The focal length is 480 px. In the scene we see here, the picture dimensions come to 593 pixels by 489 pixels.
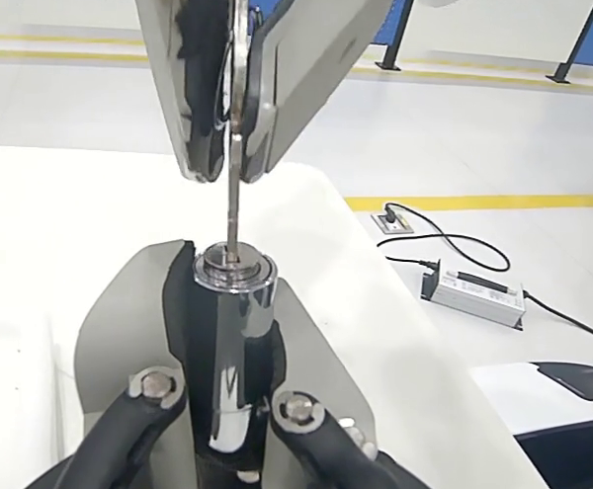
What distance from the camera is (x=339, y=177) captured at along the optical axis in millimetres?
2041

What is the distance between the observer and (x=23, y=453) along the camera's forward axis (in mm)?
213

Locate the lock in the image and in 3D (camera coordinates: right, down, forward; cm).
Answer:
(232, 362), at (-1.3, 2.5, 9.8)

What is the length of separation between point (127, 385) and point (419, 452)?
28.8 cm

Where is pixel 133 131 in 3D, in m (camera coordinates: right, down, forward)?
(-0.694, -0.485, 2.001)

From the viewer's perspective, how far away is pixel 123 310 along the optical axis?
93 millimetres

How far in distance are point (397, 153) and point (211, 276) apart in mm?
2319

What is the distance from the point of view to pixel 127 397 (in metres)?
0.079

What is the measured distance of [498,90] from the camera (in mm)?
3418

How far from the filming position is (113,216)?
45.7 centimetres

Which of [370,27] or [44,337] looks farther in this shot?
[44,337]

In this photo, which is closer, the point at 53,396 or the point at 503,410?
the point at 53,396

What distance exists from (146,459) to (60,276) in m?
0.344

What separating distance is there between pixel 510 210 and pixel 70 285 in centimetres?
198.7

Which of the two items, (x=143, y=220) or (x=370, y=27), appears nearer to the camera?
(x=370, y=27)

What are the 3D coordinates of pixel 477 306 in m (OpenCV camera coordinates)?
(0.514, 0.179, 1.410)

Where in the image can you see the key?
(232, 208)

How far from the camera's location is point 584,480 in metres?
0.669

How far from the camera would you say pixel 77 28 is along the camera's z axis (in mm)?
2679
